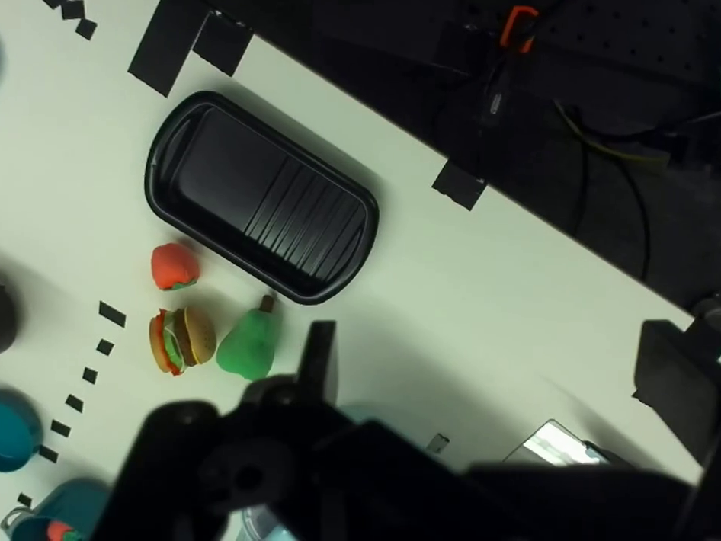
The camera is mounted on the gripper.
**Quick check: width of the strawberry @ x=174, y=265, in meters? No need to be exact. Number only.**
0.05

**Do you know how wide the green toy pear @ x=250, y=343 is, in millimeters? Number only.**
55

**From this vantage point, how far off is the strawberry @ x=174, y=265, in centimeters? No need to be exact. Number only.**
64

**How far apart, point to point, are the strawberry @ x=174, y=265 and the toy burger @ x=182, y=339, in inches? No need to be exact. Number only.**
3

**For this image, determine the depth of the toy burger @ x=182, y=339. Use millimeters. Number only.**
649

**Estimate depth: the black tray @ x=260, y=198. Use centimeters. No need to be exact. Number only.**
64

